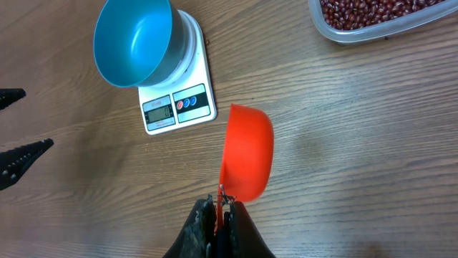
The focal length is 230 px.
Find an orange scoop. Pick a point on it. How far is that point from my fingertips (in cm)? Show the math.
Where the fingertips would meet: at (226, 213), depth ≈ 9.5 cm
Orange scoop: at (248, 144), depth ≈ 12.3 cm
Forward = object depth - fingertip depth = 12.3 - 9.5 = 2.8 cm
Right of the fingertips ≈ 1.2 cm
Down from the fingertips ≈ -2.6 cm
Distance = sqrt(forward^2 + right^2 + down^2) = sqrt(2.8^2 + 1.2^2 + (-2.6)^2) = 4.0 cm
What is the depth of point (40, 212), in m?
0.608
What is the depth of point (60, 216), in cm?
57.3
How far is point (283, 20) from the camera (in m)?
0.361
